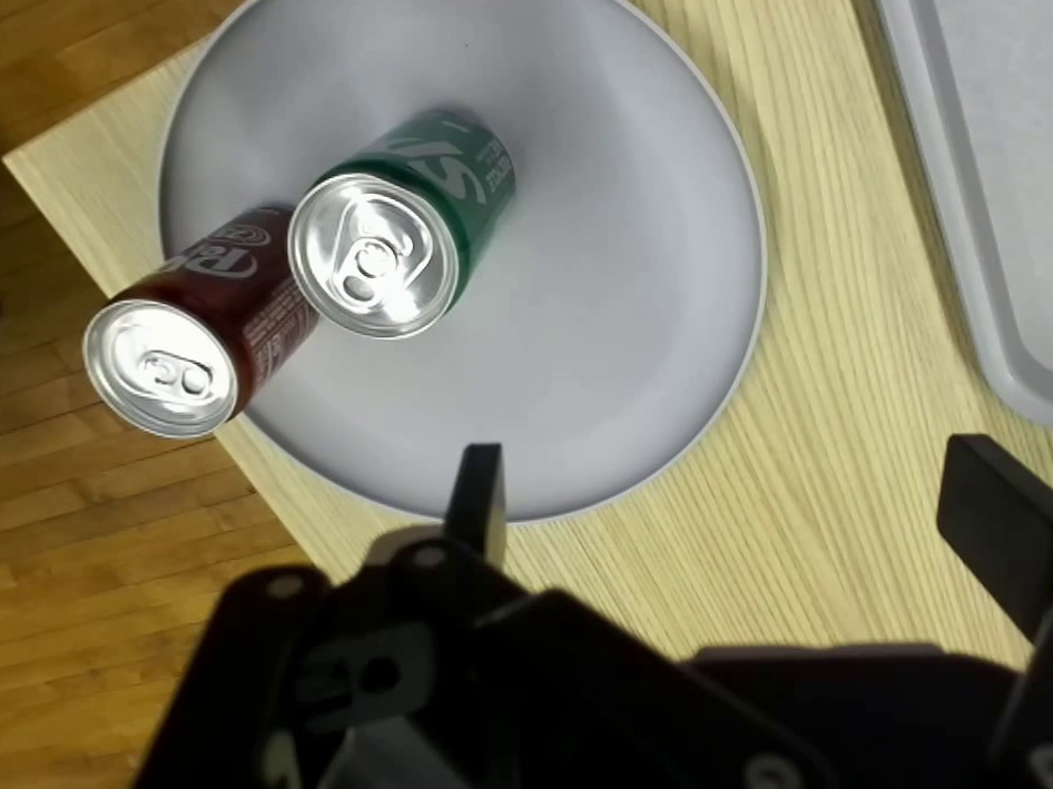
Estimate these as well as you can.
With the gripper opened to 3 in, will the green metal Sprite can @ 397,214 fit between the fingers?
Yes.
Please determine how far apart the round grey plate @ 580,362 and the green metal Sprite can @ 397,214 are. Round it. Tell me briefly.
They're about 6 in apart.
